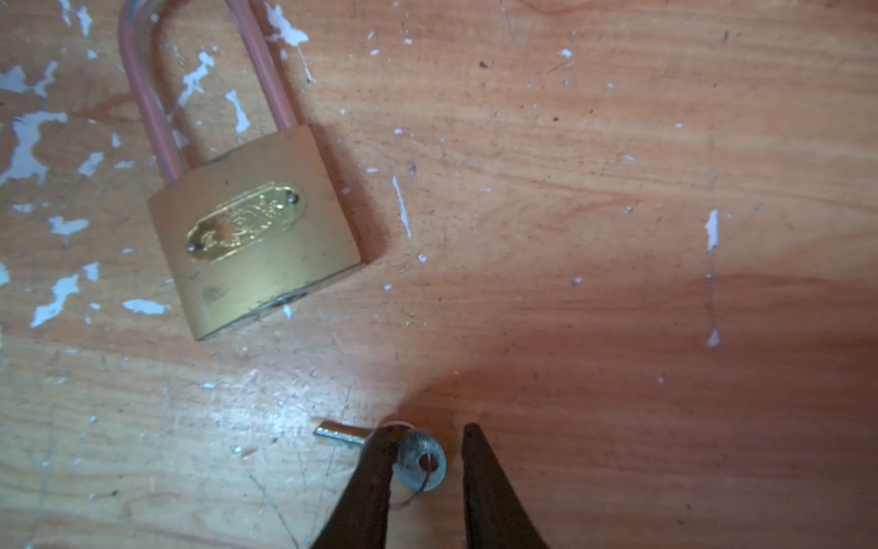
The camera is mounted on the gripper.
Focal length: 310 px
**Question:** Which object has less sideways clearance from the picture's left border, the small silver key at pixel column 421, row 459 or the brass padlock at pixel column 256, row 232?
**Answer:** the brass padlock

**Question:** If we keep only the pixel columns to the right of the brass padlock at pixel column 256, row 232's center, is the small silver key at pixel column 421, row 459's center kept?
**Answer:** yes

